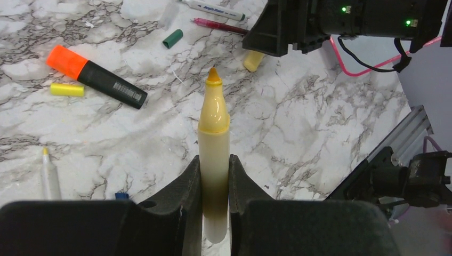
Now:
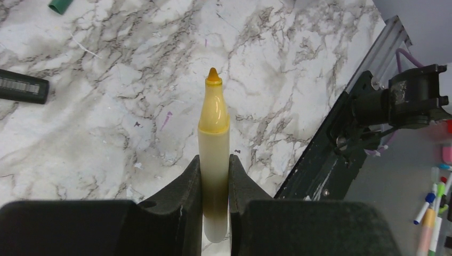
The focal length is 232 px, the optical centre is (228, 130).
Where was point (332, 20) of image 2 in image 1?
[365, 96]
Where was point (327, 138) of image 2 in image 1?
[343, 197]
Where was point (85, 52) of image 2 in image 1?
[176, 78]
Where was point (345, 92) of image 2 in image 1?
[366, 160]
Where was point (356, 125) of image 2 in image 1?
[372, 193]
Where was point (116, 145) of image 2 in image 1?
[177, 154]
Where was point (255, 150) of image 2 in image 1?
[280, 189]
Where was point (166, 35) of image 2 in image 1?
[234, 79]
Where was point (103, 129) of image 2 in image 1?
[171, 139]
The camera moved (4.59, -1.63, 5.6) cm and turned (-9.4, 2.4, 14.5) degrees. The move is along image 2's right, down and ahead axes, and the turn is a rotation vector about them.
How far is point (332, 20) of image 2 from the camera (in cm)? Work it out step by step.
Same point in image 1: (365, 96)
Lens distortion: small
With the camera's turn undone = (365, 96) rotated by (9.4, -2.4, -14.5) degrees = (341, 24)
Disparity in x = 341 - 332 = 9 px, too small to triangulate
Depth: about 45.8 cm
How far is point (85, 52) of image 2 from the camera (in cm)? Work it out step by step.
Same point in image 1: (176, 78)
Lens distortion: small
With the camera's turn undone = (176, 78) rotated by (9.4, -2.4, -14.5) degrees = (146, 53)
Disparity in x = 146 - 85 = 61 px
Pixels from centre = 146 - 228 = -82 px
Depth = (focal length * move right - pixels from centre * move ahead) / disparity = (232 * 4.59 - (-82) * 5.6) / 61 = (1064.88 - (-459.2)) / 61 = 1524.08 / 61 = 25.0 cm
